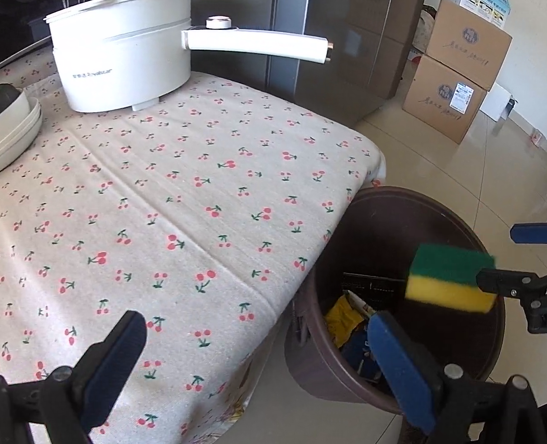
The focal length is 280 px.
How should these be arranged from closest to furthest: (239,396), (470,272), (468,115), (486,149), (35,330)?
(35,330) < (470,272) < (239,396) < (468,115) < (486,149)

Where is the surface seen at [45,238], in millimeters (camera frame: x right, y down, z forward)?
(-210, 12, 194)

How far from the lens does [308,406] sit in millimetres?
404

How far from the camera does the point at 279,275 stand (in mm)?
199

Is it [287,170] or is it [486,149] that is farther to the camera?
[486,149]

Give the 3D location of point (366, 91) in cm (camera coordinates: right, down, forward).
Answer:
(29.7, -41.6, 78.0)

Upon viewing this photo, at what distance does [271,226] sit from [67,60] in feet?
1.17

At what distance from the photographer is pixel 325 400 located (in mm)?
412

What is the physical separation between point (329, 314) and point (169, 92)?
43.9 centimetres

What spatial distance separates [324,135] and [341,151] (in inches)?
1.35

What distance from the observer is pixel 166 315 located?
16.9 cm

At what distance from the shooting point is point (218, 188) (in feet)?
0.83

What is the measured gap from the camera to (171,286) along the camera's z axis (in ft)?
0.59

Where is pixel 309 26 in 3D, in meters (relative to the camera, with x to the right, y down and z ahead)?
(0.067, -0.337, 0.391)

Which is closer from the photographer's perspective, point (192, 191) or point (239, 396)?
point (192, 191)

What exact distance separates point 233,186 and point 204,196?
2.9 centimetres

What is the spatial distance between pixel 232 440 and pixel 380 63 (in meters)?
1.04

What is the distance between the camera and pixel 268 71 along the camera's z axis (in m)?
0.50

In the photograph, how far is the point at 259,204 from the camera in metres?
0.24

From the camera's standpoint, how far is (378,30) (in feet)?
1.96

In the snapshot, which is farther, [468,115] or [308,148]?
[468,115]

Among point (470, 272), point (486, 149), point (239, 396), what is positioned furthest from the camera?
point (486, 149)

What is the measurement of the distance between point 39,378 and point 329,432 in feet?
1.48
